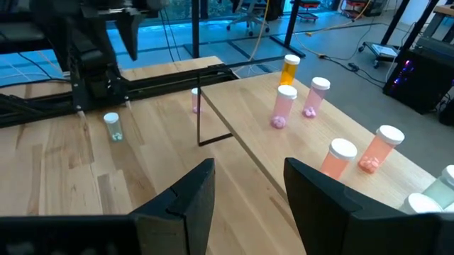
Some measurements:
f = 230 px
Looking at this picture, how long is the salmon-pink bottle at (390, 137)?
0.065 m
